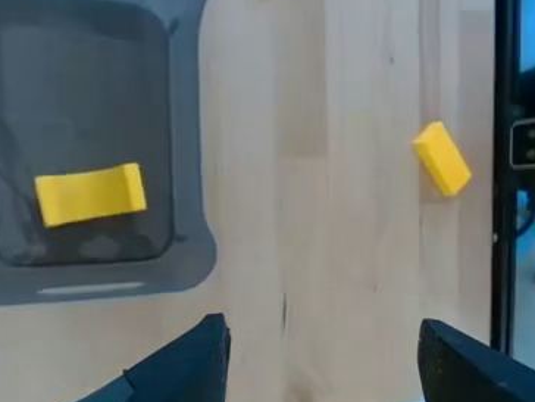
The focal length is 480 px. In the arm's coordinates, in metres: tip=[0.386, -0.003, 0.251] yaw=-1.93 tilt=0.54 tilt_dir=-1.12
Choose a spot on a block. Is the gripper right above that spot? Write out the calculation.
Block: at (90, 195)
Where the gripper would land: (161, 294)
Gap right in the picture ≈ -0.050 m
Gap up in the picture ≈ 0.068 m
Picture right, in the arm's axes = (cos(yaw), sin(yaw)) = (cos(-1.93), sin(-1.93)) = (-0.352, -0.936)
Picture up, in the arm's axes = (-sin(yaw), cos(yaw)) = (0.936, -0.352)
Move = gap right × picture right + gap up × picture up = -0.050 × (-0.352, -0.936) + 0.068 × (0.936, -0.352) = (0.081, 0.023) m
Target = tip + move = (0.386, -0.003) + (0.081, 0.023) = (0.467, 0.020) m
Length of the move = √(0.081² + 0.023²) = 0.084 m
Lined up (within 0.02 m)? 0.084 ≥ 0.02, so no
